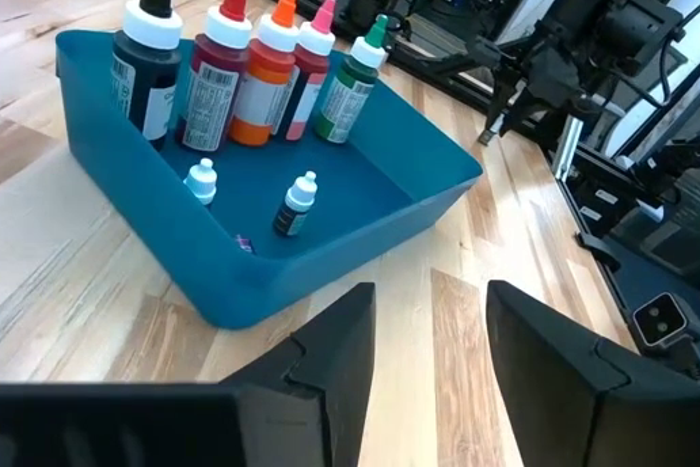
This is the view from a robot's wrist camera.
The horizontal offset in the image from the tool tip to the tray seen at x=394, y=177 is 1.3 cm to the left.
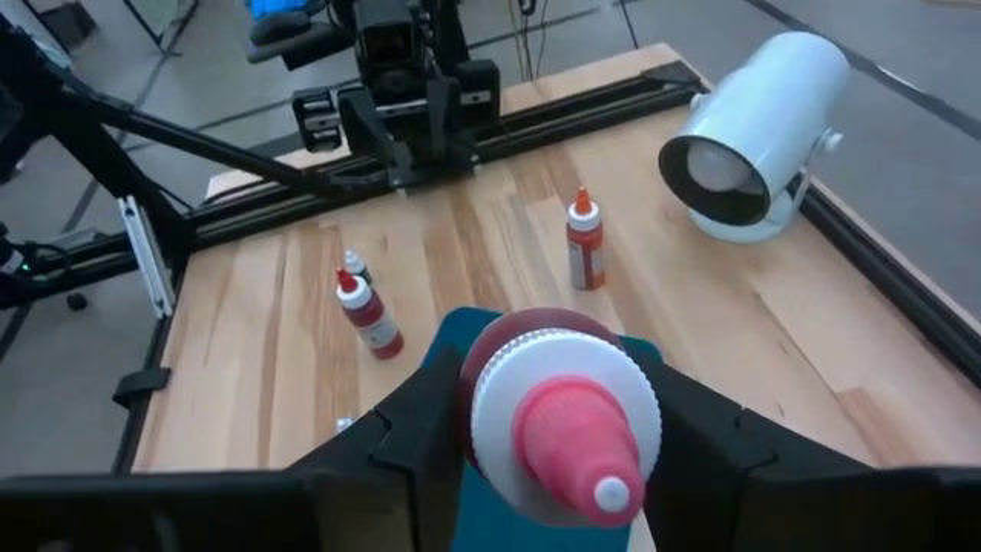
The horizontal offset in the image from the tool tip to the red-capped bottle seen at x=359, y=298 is 13.0 cm to the left.
